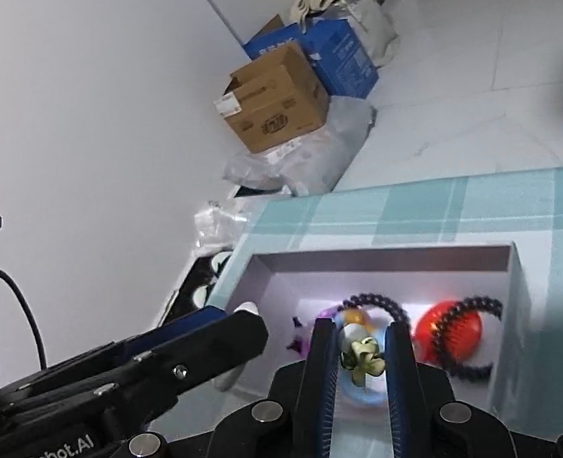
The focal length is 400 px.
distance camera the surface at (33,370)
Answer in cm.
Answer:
81.9 cm
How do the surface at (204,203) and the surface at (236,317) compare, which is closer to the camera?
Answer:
The surface at (236,317)
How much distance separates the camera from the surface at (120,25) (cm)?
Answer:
98.0 cm
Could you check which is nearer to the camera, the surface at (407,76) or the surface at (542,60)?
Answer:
The surface at (542,60)
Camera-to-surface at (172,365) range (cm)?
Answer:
12.5 cm
